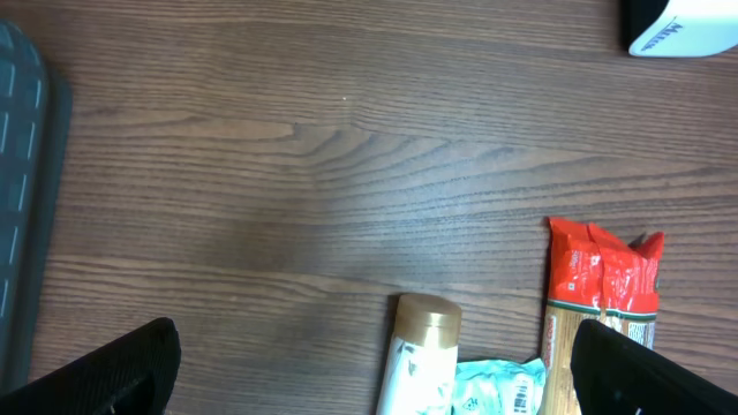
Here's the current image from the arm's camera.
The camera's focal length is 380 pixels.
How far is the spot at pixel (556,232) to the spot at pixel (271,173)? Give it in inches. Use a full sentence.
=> In the real scene, the spot at pixel (556,232) and the spot at pixel (271,173) are separated by 9.4 in, point to point.
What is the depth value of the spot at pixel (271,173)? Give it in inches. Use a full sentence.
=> Along the camera's viewing axis, the spot at pixel (271,173) is 12.2 in out.
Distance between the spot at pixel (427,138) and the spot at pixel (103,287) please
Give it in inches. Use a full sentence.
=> The segment joining the spot at pixel (427,138) and the spot at pixel (103,287) has a length of 11.5 in.
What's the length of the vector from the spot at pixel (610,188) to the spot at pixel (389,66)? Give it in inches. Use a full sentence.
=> A string stretched from the spot at pixel (610,188) to the spot at pixel (389,66) would measure 8.5 in.
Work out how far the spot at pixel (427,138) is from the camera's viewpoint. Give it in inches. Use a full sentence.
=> The distance from the camera to the spot at pixel (427,138) is 12.4 in.
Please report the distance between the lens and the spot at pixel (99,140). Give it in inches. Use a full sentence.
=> The photo places the spot at pixel (99,140) at a depth of 12.0 in.
